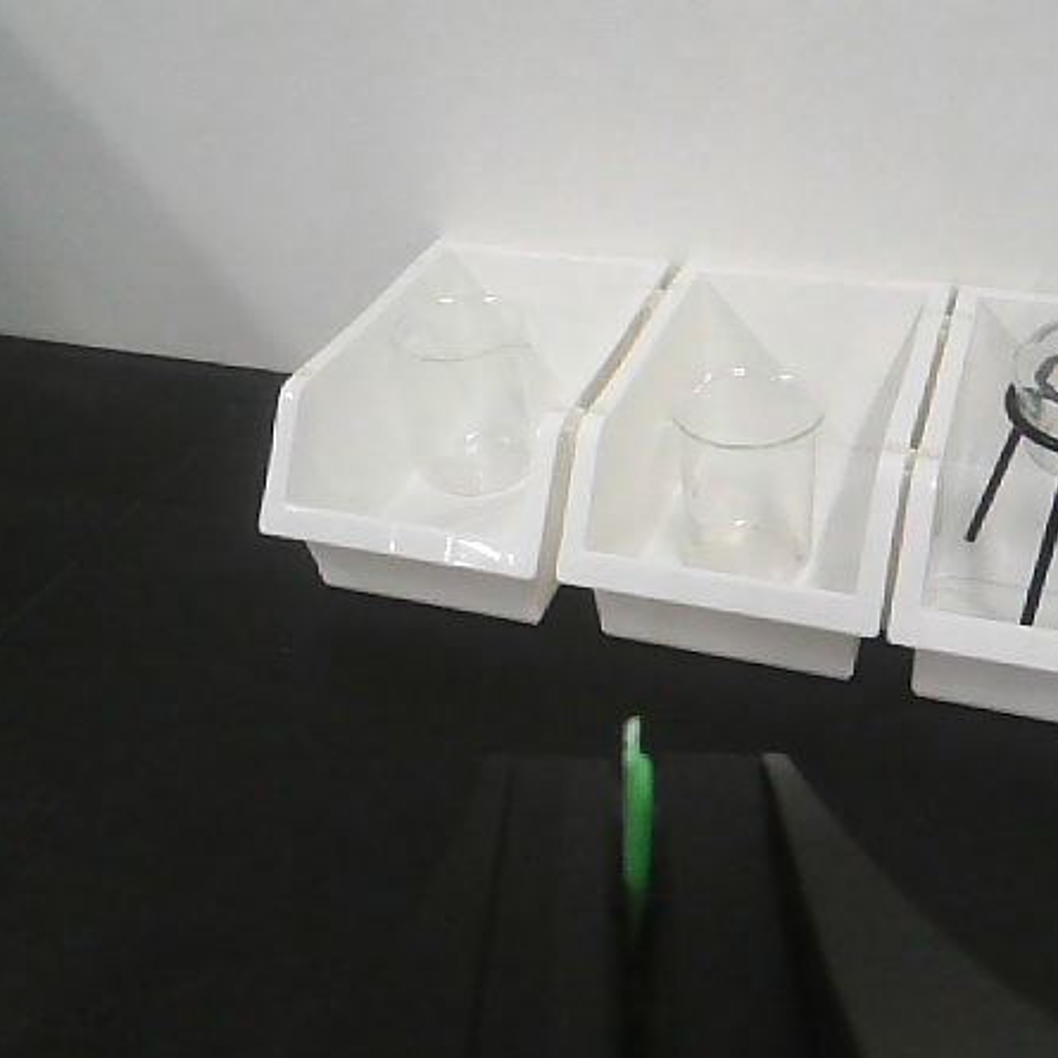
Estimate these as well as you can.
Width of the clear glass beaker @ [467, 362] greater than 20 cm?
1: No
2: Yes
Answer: 1: No
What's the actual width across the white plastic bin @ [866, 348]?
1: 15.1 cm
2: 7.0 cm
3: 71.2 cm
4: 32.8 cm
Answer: 1: 15.1 cm
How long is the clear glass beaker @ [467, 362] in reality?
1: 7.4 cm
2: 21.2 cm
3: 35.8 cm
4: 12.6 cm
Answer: 4: 12.6 cm
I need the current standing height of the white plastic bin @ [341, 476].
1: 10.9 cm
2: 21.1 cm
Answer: 1: 10.9 cm
